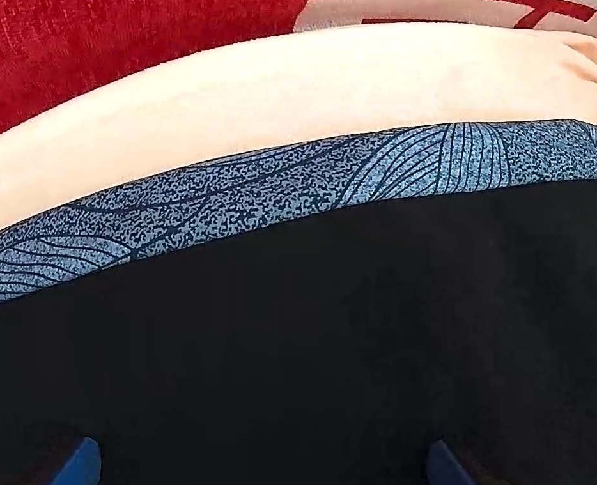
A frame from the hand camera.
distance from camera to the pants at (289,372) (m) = 0.12
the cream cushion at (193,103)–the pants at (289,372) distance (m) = 0.13
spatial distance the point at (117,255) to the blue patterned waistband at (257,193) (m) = 0.06
